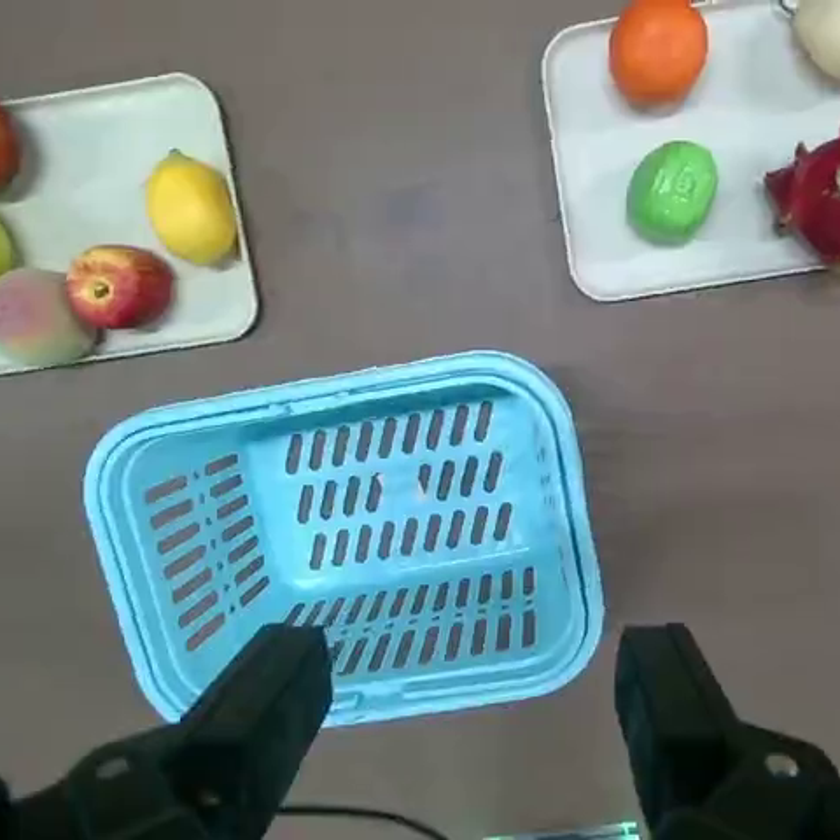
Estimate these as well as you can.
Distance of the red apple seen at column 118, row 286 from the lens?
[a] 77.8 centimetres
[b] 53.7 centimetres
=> [b]
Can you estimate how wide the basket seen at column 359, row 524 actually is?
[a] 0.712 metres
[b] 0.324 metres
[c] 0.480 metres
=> [b]
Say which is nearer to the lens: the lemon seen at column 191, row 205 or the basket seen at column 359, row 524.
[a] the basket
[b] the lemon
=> [b]
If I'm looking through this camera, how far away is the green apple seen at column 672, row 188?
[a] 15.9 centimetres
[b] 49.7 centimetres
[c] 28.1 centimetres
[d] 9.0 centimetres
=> [b]
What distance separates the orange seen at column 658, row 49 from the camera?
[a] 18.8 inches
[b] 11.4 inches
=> [a]
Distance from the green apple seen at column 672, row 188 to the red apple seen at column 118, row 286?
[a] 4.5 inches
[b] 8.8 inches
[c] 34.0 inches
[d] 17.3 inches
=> [d]
